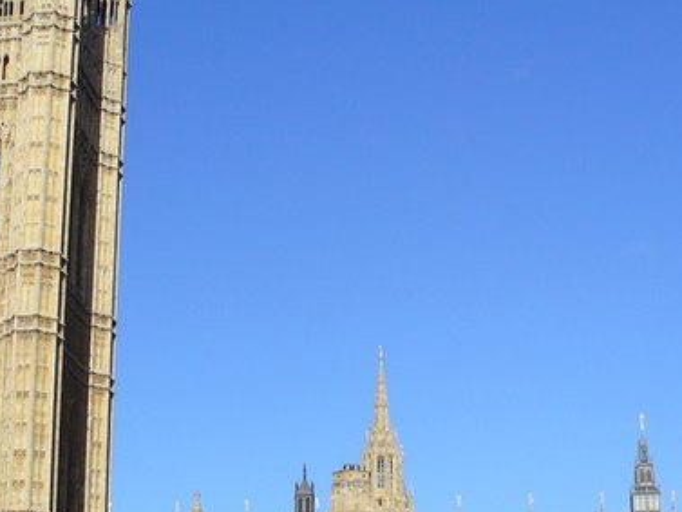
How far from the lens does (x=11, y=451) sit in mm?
76947

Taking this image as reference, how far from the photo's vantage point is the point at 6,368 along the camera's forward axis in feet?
259

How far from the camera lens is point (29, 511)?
75952 millimetres

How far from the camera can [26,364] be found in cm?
7814

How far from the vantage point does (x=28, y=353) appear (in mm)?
78352
